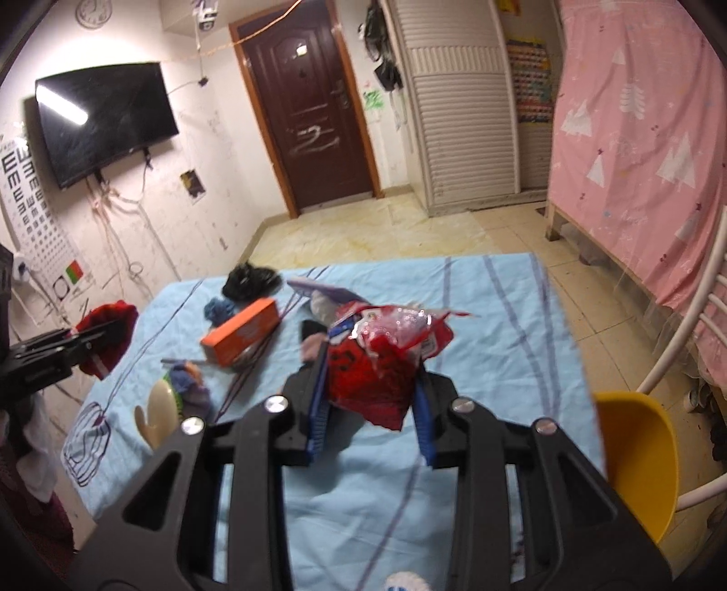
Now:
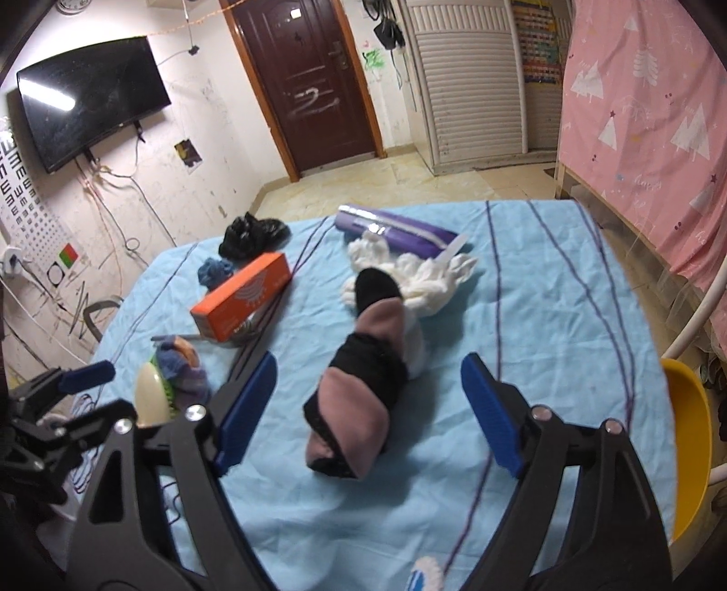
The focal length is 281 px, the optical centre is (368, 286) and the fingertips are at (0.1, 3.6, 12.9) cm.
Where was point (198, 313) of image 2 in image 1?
[207, 344]
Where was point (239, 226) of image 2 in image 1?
[240, 273]
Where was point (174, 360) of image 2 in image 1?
[185, 379]
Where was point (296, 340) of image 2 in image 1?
[282, 369]
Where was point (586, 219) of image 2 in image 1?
[537, 271]
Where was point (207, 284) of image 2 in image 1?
[212, 320]
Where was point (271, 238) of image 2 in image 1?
[266, 285]
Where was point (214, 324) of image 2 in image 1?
[219, 354]
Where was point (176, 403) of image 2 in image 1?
[184, 413]
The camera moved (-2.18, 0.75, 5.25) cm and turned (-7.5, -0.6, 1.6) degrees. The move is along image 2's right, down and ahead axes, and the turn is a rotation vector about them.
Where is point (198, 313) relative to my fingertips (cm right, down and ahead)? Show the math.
Same point in image 1: (207, 344)
Lens distortion: too large to triangulate
Depth: about 15.6 cm
Right of the camera: about -10.9 cm
Down from the camera: about 1.7 cm
From the fingertips = (right, down, depth) - fingertips = (-10.9, 1.7, 15.6) - (0.1, 3.6, 12.9) = (-11.0, -1.9, 2.7) cm
If I closed now, would that point be between the fingertips? no
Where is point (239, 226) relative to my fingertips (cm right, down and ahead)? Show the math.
Same point in image 1: (240, 273)
Lens distortion: too large to triangulate
Depth: about 25.6 cm
Right of the camera: about -13.0 cm
Down from the camera: about -6.0 cm
From the fingertips = (right, down, depth) - fingertips = (-13.0, -6.0, 25.6) - (0.1, 3.6, 12.9) = (-13.1, -9.6, 12.7) cm
If I closed now, would that point be between the fingertips? no
